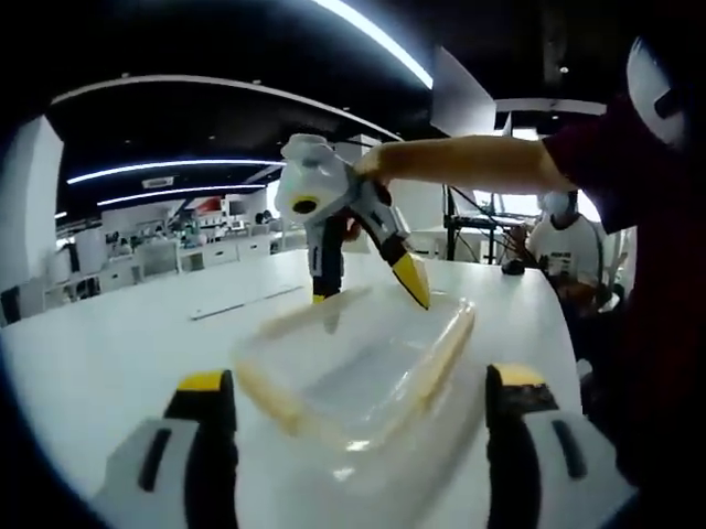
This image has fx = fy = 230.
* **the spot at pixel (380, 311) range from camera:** 27.8 cm
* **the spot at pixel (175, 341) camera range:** 28.4 cm
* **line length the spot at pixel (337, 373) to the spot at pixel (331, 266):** 12.4 cm
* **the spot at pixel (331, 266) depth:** 27.6 cm
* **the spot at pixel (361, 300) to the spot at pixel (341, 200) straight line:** 11.4 cm
